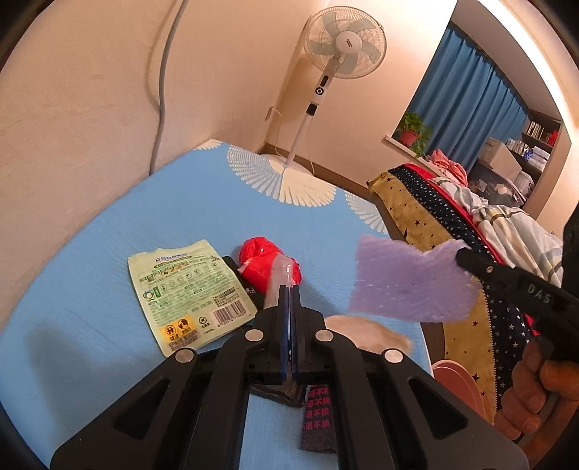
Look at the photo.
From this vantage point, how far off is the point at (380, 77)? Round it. Roughly 108cm
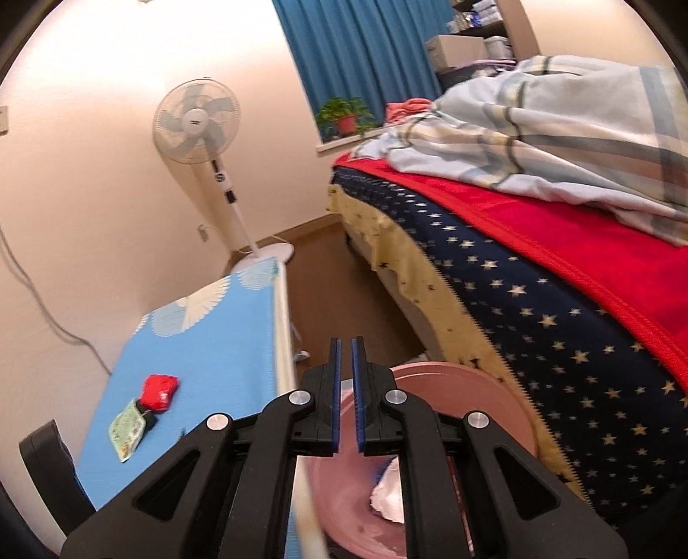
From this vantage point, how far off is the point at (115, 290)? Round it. Roughly 52cm
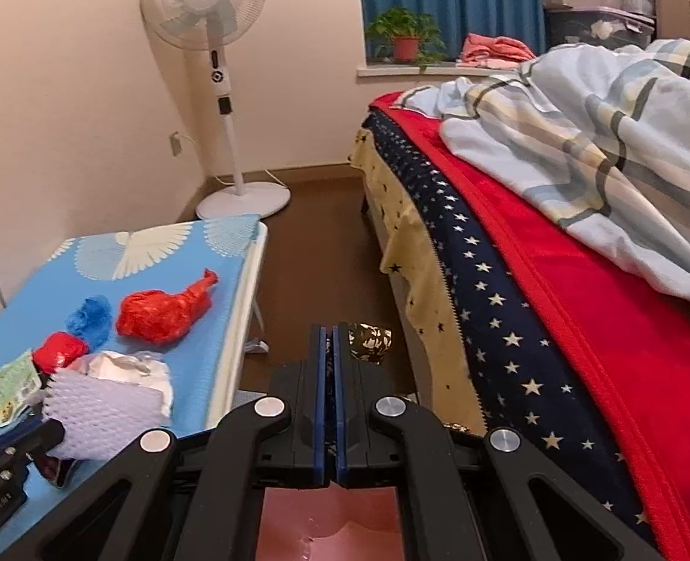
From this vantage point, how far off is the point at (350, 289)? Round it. Roughly 103cm
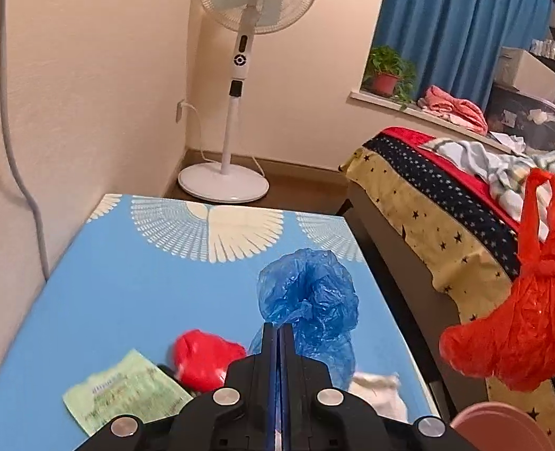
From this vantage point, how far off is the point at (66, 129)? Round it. Roughly 36cm
